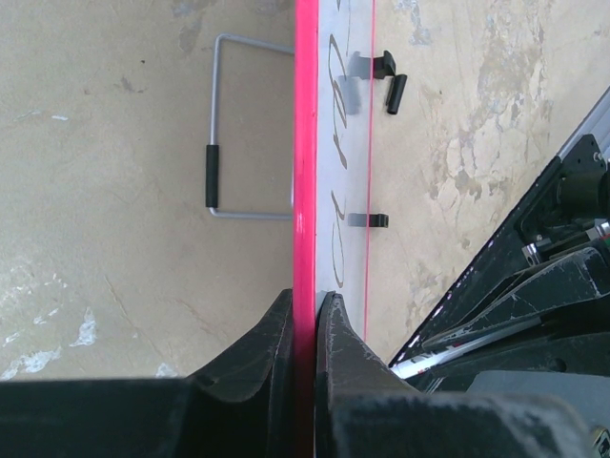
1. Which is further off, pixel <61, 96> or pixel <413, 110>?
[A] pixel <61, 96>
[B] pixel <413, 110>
[B]
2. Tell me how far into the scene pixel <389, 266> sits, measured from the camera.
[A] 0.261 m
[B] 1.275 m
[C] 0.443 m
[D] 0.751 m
[C]
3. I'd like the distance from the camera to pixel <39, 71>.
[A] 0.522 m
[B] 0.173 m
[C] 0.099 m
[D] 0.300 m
[D]
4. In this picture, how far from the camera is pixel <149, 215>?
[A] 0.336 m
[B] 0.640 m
[A]
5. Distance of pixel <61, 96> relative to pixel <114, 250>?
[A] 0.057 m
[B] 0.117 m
[B]
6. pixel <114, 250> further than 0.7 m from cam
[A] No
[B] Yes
[A]
